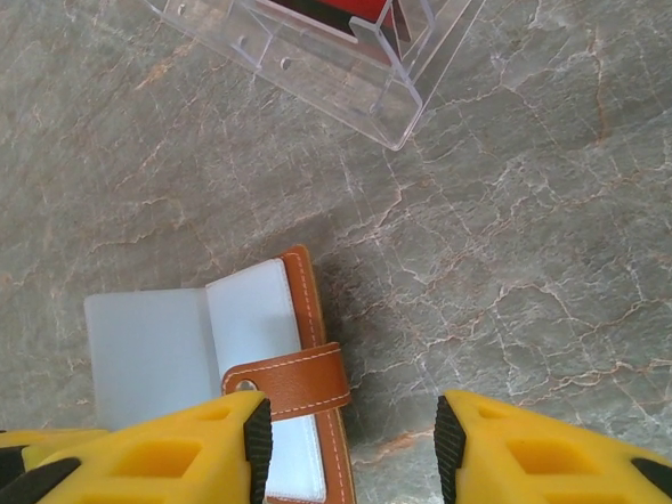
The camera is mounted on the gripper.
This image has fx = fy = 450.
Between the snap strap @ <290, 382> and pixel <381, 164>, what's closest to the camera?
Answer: The snap strap @ <290, 382>.
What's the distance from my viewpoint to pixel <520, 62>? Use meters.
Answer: Around 0.165 m.
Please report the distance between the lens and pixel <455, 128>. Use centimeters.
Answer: Around 17.8 cm.
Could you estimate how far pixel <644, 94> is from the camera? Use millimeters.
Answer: Around 143 mm.
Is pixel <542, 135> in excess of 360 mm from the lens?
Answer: No.
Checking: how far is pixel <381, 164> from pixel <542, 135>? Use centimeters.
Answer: Around 6.7 cm.
